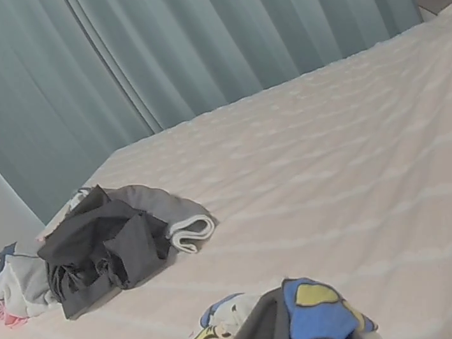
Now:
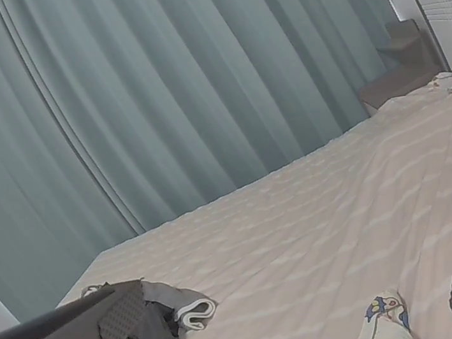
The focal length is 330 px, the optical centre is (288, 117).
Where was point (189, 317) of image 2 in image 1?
[180, 237]
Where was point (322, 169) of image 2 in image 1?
[365, 72]
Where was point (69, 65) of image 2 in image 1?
out of view
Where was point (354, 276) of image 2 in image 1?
[402, 217]
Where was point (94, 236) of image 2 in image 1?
[110, 132]
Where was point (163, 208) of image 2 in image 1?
[182, 105]
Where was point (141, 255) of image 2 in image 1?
[151, 155]
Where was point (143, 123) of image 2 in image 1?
[164, 11]
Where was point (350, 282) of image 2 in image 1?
[397, 225]
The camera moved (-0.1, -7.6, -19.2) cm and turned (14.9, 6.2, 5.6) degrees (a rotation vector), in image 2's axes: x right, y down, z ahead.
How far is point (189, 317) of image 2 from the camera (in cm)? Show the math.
In image 1: (180, 237)
Lens distortion: too large to triangulate
Depth ≈ 65.3 cm
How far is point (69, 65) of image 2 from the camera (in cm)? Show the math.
In image 1: out of view, so can't triangulate
Depth ≈ 148.9 cm
